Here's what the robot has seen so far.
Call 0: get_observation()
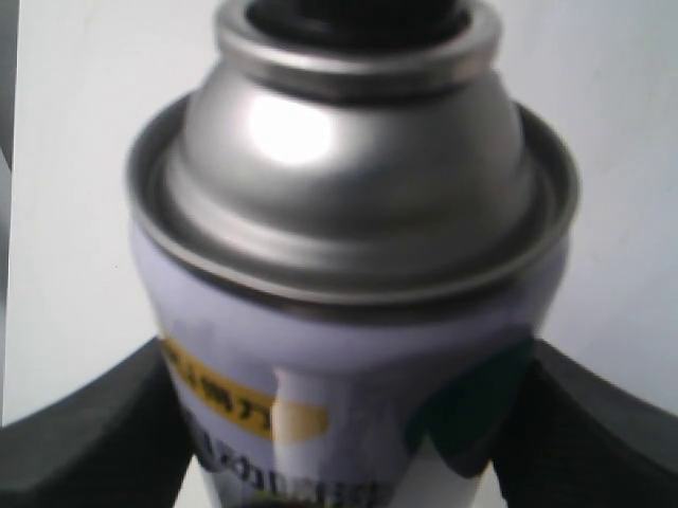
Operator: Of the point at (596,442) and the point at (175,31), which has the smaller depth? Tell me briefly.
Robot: The point at (596,442) is the nearer one.
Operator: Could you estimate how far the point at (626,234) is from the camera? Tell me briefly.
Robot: 7 in or so.
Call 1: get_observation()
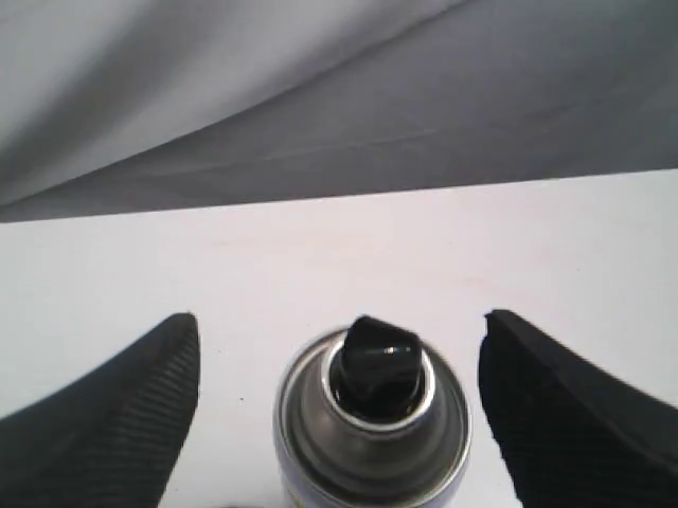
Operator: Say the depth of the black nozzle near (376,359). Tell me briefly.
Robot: It's 5 in away.
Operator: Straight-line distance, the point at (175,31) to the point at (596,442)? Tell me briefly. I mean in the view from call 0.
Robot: approx 12 in
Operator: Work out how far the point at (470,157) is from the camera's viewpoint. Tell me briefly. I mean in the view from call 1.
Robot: It's 32 in away.
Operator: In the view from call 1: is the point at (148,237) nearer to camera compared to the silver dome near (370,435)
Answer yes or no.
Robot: No.
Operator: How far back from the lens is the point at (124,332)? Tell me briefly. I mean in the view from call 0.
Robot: Roughly 16 in.
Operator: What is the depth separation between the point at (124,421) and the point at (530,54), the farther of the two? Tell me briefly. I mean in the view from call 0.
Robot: Close to 5 in.
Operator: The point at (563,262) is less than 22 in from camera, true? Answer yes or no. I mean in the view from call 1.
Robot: Yes.
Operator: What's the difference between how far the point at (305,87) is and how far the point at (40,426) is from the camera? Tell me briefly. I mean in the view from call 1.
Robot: It's 23 in deeper.
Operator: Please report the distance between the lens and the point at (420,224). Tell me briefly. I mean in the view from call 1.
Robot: 16 in or so.
